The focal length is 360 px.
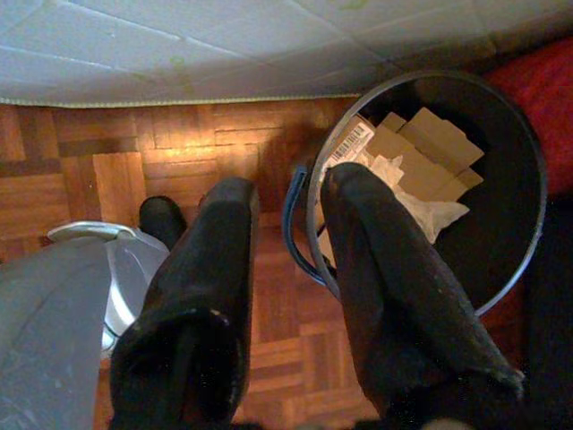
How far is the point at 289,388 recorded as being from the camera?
28.53 inches

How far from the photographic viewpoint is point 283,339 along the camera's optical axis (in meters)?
0.70

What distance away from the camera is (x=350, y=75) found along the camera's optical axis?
1.605 ft

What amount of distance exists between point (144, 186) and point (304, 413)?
546mm

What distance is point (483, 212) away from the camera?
19.05 inches

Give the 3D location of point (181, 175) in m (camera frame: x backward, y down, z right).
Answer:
(-0.628, -0.063, -0.183)

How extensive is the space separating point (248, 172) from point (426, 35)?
0.36 meters

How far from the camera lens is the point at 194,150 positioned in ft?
2.05

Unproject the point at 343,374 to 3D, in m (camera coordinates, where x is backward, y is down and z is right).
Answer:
(-0.735, 0.331, 0.115)

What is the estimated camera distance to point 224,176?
641 millimetres

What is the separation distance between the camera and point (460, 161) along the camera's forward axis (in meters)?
0.47

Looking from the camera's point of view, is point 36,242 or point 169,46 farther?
point 36,242

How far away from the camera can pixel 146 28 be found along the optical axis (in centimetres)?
29.2

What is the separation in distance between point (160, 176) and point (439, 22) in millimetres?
474

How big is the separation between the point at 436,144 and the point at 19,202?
650 millimetres

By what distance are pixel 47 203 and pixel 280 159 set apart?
39.8cm

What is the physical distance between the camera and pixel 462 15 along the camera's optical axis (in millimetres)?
332

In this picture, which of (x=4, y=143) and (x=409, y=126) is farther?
(x=4, y=143)

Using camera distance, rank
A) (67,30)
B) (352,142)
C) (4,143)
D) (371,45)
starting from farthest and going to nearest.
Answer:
(4,143) > (352,142) > (371,45) > (67,30)

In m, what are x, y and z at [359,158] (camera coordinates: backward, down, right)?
(-0.496, -0.073, 0.099)

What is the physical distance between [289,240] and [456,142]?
0.25 meters

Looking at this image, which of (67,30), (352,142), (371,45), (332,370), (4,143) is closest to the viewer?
(67,30)

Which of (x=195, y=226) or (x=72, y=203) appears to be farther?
(x=72, y=203)
